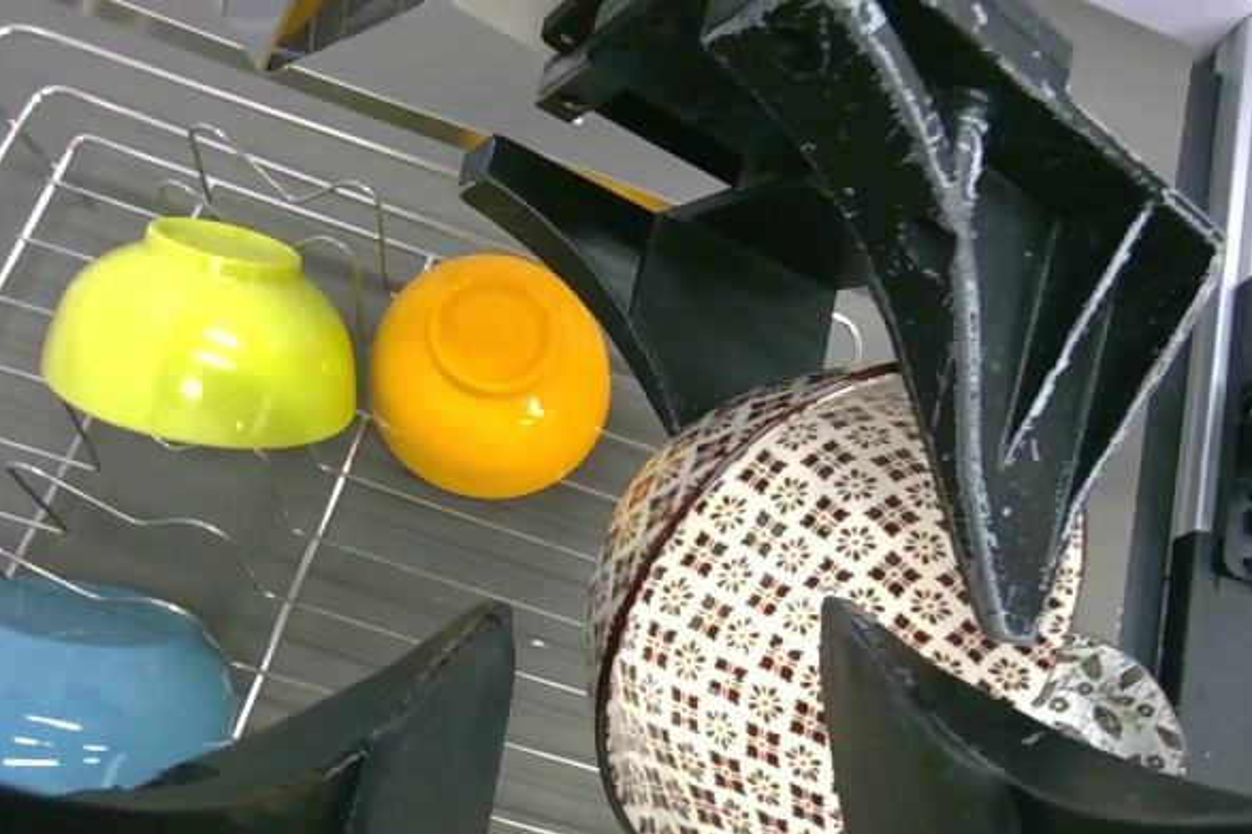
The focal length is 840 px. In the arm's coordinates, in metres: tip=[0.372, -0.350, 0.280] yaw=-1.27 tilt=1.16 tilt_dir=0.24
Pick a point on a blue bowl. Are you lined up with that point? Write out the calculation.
Blue bowl: at (88, 694)
Spot straight below the gripper: (662, 620)
Error right in the picture ≈ -0.169 m
Error up in the picture ≈ -0.006 m
Picture right, in the arm's axes = (cos(yaw), sin(yaw)) = (cos(-1.27), sin(-1.27)) = (0.296, -0.955)
Picture up, in the arm's axes = (-sin(yaw), cos(yaw)) = (0.955, 0.296)
Move = error right * picture right + error up * picture up = -0.169 * (0.296, -0.955) + (-0.006) * (0.955, 0.296) = (-0.056, 0.160) m
New position = tip + move = (0.372, -0.350) + (-0.056, 0.160) = (0.316, -0.190) m
Length of the move = sqrt((-0.056)^2 + 0.160^2) = 0.170 m
Lined up (within 0.02 m)? 0.170 >= 0.02, so no
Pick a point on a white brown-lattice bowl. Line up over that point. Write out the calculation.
White brown-lattice bowl: at (796, 500)
Spot straight below the gripper: (662, 620)
Error right in the picture ≈ 0.024 m
Error up in the picture ≈ 0.022 m
Picture right, in the arm's axes = (cos(yaw), sin(yaw)) = (cos(-1.27), sin(-1.27)) = (0.296, -0.955)
Picture up, in the arm's axes = (-sin(yaw), cos(yaw)) = (0.955, 0.296)
Move = error right * picture right + error up * picture up = 0.024 * (0.296, -0.955) + 0.022 * (0.955, 0.296) = (0.028, -0.016) m
New position = tip + move = (0.372, -0.350) + (0.028, -0.016) = (0.400, -0.366) m
Length of the move = sqrt(0.028^2 + (-0.016)^2) = 0.032 m
Lined up before moving (within 0.02 m)? 0.032 >= 0.02, so no
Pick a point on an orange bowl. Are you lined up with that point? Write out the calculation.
Orange bowl: at (491, 378)
Spot straight below the gripper: (662, 620)
Error right in the picture ≈ -0.047 m
Error up in the picture ≈ 0.122 m
Picture right, in the arm's axes = (cos(yaw), sin(yaw)) = (cos(-1.27), sin(-1.27)) = (0.296, -0.955)
Picture up, in the arm's axes = (-sin(yaw), cos(yaw)) = (0.955, 0.296)
Move = error right * picture right + error up * picture up = -0.047 * (0.296, -0.955) + 0.122 * (0.955, 0.296) = (0.103, 0.081) m
New position = tip + move = (0.372, -0.350) + (0.103, 0.081) = (0.475, -0.269) m
Length of the move = sqrt(0.103^2 + 0.081^2) = 0.131 m
Lined up (within 0.02 m)? 0.131 >= 0.02, so no
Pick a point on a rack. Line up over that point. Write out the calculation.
Rack: at (316, 559)
Spot straight below the gripper: (662, 620)
Error right in the picture ≈ -0.127 m
Error up in the picture ≈ 0.062 m
Picture right, in the arm's axes = (cos(yaw), sin(yaw)) = (cos(-1.27), sin(-1.27)) = (0.296, -0.955)
Picture up, in the arm's axes = (-sin(yaw), cos(yaw)) = (0.955, 0.296)
Move = error right * picture right + error up * picture up = -0.127 * (0.296, -0.955) + 0.062 * (0.955, 0.296) = (0.022, 0.140) m
New position = tip + move = (0.372, -0.350) + (0.022, 0.140) = (0.394, -0.210) m
Length of the move = sqrt(0.022^2 + 0.140^2) = 0.142 m
Lined up before moving (within 0.02 m)? 0.142 >= 0.02, so no
